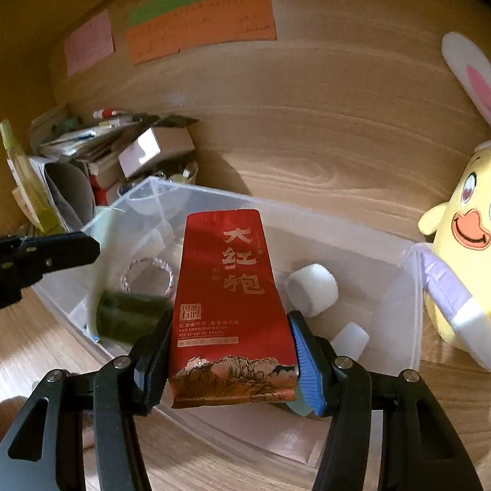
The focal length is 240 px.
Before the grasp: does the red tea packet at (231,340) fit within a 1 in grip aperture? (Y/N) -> N
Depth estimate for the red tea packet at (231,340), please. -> It's about 3.8 in away.
